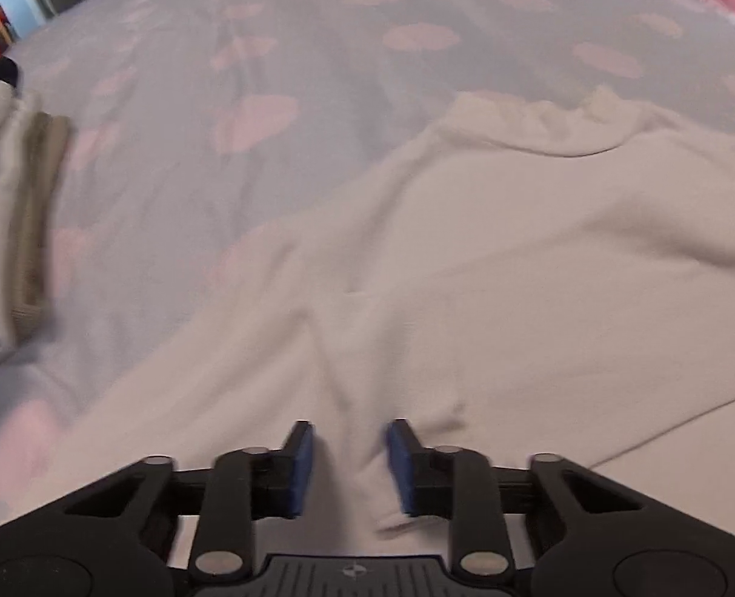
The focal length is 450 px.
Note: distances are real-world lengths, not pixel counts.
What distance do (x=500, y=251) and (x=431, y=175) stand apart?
0.219 ft

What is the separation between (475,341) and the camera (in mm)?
199

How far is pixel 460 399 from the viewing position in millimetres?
183

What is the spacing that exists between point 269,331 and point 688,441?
205 millimetres

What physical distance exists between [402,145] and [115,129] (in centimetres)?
27.7

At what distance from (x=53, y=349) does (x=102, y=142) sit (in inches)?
8.81

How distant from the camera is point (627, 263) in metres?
0.21

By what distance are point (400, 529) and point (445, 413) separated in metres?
0.05

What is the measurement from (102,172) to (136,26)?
0.44 meters

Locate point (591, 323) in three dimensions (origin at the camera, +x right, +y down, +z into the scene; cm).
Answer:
(10.6, 1.1, 19.6)

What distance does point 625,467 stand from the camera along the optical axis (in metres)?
0.16

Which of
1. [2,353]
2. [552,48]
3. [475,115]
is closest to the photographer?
[2,353]

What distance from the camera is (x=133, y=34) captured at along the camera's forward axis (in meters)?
0.54

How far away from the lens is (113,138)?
0.35 m

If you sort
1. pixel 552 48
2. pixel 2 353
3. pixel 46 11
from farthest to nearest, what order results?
pixel 46 11 → pixel 552 48 → pixel 2 353

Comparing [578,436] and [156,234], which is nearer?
[578,436]

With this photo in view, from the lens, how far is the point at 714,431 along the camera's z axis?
15.7cm

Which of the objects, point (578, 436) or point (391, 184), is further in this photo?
point (391, 184)

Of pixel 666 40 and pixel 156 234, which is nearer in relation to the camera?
pixel 156 234

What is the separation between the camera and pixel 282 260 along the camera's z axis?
237mm

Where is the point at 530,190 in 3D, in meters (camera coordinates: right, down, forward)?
(0.094, -0.063, 0.245)

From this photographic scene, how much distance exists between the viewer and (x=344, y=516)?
16.1cm

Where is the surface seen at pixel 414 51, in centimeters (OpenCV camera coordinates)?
(4.2, -21.8, 35.5)
